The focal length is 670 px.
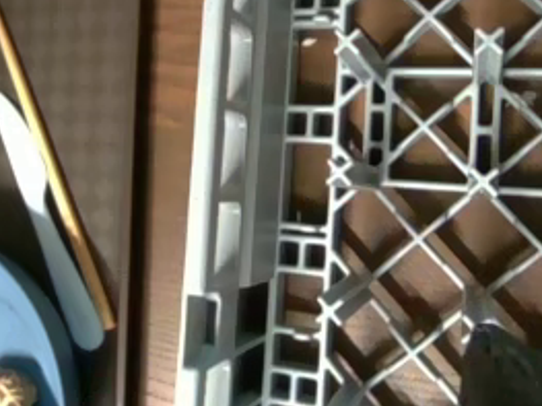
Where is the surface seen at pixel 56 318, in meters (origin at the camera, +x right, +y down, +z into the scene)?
(-0.125, 0.067, 0.386)

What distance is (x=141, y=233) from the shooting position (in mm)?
389

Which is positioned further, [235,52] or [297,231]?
[297,231]

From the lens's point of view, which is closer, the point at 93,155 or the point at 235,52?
the point at 235,52

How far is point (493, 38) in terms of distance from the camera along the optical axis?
258 millimetres

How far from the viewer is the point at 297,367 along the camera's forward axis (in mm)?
353

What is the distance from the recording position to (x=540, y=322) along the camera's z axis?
1.082 ft

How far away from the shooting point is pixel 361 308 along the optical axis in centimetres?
35.3

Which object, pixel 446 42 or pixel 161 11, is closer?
pixel 446 42

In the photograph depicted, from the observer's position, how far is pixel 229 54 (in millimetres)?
283

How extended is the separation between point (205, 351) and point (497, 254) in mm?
148

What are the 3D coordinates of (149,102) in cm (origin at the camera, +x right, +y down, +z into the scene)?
(-7.2, -6.0, 38.8)

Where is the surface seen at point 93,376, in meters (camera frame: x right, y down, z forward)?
(-0.105, 0.101, 0.394)

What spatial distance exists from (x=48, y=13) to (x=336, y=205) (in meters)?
0.221

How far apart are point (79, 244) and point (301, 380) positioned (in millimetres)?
151

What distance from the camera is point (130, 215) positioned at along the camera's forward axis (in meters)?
0.386

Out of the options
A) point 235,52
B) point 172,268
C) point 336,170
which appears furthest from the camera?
point 172,268

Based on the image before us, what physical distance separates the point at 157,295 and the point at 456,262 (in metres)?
0.163

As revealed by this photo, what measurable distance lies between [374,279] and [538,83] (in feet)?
0.399

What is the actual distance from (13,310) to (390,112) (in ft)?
0.845

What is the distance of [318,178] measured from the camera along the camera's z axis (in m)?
0.355

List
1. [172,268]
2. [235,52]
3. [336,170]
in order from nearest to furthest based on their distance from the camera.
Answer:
[235,52] < [336,170] < [172,268]

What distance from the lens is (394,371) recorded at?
1.142 feet
